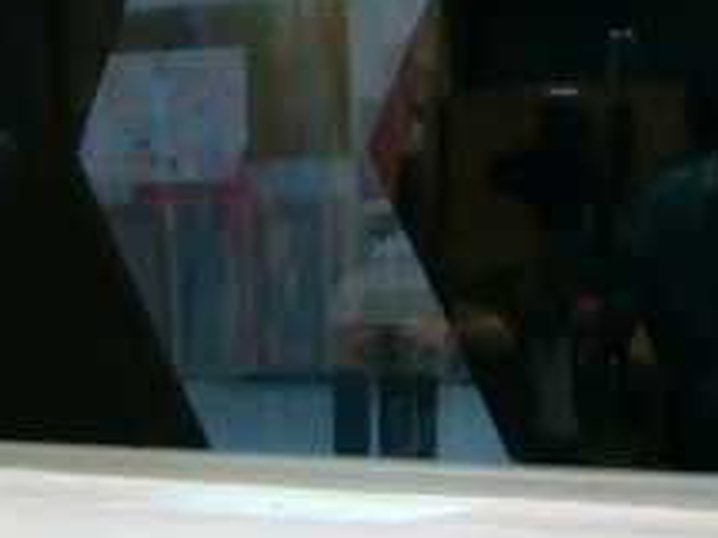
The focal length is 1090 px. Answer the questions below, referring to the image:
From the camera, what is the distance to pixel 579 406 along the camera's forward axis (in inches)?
28.59

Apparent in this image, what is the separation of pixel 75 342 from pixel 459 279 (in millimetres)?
285

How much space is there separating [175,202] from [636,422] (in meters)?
0.34

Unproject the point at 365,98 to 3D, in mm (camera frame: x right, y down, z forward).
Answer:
(1, -110, 729)

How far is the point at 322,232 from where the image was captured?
745 millimetres

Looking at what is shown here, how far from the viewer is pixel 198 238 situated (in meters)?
0.76

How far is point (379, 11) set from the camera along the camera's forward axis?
721mm

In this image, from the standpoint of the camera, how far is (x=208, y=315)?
30.18 inches

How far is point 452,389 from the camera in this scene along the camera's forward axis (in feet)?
2.43

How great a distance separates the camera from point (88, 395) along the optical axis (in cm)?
79.2

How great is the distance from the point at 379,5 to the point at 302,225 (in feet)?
0.49

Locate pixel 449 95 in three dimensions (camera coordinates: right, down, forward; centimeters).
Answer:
(5.4, -10.9, 71.9)

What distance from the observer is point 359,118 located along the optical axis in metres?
0.73

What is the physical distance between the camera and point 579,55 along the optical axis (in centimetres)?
70.3

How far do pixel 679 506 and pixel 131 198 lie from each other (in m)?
0.42

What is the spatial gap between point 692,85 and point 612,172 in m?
0.07

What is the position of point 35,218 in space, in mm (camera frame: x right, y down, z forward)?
(-239, -37, 782)

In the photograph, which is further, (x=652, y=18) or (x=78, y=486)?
(x=78, y=486)

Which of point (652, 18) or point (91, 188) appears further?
point (91, 188)

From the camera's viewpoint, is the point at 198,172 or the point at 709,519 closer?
the point at 709,519

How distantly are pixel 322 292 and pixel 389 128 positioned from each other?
117 millimetres
